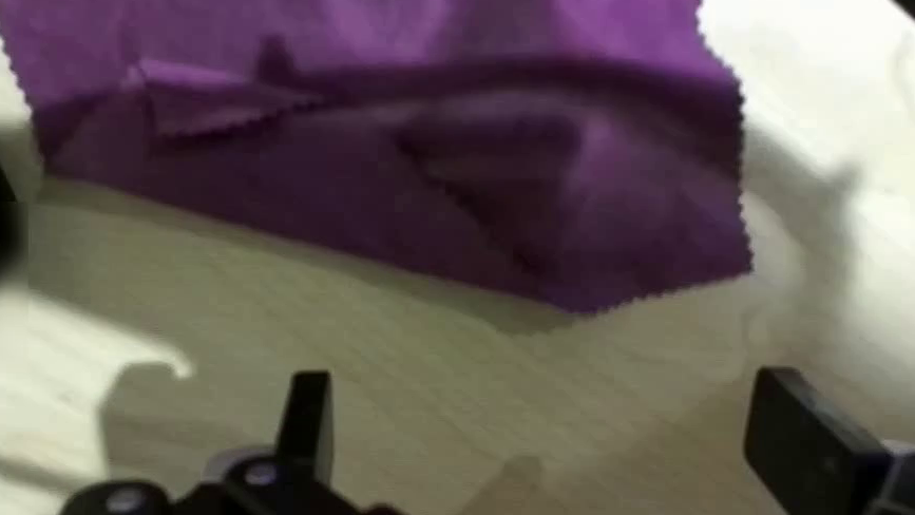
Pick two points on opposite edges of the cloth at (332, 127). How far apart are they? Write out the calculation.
Physical size ~ 17.3 cm
Opposite edges: (36, 127), (740, 127)
Size in the image = 740 - 36 = 704 px
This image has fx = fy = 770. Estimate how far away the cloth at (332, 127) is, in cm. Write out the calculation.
Depth = focal length * physical size / size in the image = 770 * 17.3 / 704 = 18.9 cm
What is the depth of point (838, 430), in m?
0.133
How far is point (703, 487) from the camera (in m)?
0.224
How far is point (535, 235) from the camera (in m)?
0.198
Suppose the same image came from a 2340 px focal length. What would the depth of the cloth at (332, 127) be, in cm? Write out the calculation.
Depth = focal length * physical size / size in the image = 2340 * 17.3 / 704 = 57.5 cm
